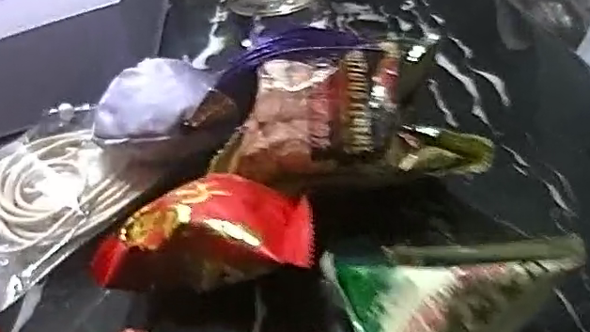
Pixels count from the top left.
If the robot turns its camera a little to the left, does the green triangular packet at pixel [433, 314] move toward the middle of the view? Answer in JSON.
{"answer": "no"}
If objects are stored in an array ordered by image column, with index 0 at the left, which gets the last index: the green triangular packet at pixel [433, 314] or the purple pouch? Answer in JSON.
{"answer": "the green triangular packet"}
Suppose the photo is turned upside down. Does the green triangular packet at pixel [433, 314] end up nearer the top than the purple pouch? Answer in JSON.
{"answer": "yes"}
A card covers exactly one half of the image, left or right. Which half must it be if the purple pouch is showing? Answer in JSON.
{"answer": "right"}
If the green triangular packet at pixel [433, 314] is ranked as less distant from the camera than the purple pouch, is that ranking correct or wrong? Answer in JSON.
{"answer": "correct"}
